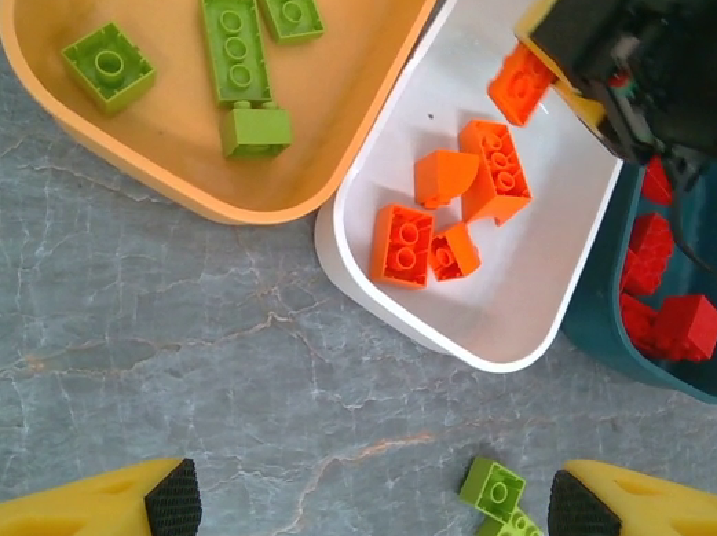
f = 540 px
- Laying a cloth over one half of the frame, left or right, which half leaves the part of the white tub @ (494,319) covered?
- right
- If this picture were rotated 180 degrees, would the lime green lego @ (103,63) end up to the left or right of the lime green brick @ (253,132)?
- right
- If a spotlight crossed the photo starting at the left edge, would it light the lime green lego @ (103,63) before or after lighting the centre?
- before
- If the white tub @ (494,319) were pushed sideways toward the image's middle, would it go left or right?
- left
